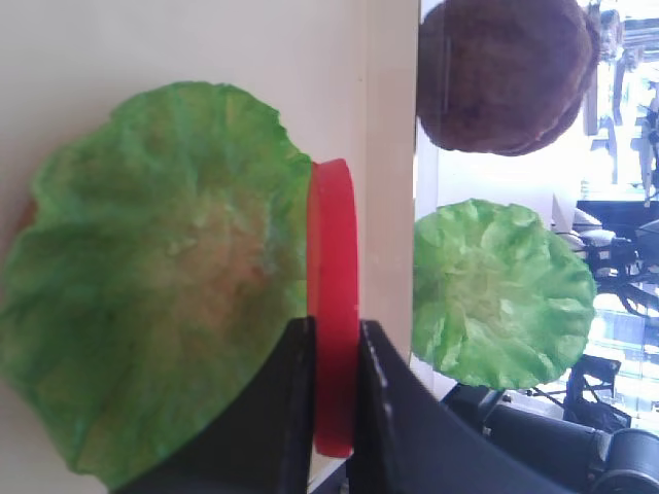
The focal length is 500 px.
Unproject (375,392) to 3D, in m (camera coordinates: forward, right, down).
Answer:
(0.084, 0.007, 0.028)

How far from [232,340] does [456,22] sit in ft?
0.644

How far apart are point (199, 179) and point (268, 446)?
9.9cm

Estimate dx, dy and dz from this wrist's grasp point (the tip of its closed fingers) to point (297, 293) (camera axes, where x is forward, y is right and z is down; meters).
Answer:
(0.069, -0.014, -0.002)

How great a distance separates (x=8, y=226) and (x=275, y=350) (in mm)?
80

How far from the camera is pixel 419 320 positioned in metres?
0.321

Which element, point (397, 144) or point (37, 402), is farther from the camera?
point (397, 144)

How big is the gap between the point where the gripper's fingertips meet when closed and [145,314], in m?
0.055

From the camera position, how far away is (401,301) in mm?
271

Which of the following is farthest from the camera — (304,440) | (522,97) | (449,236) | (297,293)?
(449,236)

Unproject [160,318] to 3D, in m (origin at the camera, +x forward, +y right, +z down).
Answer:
(0.144, -0.048, 0.027)

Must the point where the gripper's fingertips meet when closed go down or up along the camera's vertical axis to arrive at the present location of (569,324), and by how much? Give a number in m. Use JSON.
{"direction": "down", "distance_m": 0.027}

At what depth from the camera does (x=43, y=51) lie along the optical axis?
13.1 centimetres

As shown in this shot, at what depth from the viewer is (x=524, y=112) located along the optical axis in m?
0.246

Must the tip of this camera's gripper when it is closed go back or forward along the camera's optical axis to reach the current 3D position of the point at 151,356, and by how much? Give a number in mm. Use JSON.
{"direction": "forward", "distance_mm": 21}

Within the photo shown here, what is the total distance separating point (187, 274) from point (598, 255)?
1432 mm

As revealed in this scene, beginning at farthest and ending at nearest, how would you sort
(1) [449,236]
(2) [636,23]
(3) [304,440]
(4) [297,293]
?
(2) [636,23], (1) [449,236], (4) [297,293], (3) [304,440]

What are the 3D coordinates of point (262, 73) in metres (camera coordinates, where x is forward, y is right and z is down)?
(0.195, -0.026, -0.058)

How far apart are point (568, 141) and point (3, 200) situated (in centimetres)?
104.6

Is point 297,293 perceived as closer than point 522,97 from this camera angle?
Yes

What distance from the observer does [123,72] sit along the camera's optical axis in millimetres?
149

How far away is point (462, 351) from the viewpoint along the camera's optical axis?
12.50 inches

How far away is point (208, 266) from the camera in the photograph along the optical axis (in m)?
0.156

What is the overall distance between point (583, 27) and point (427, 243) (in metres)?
0.140

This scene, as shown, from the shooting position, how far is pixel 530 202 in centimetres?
56.5

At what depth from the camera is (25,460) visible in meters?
0.137

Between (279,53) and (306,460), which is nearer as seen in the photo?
(306,460)
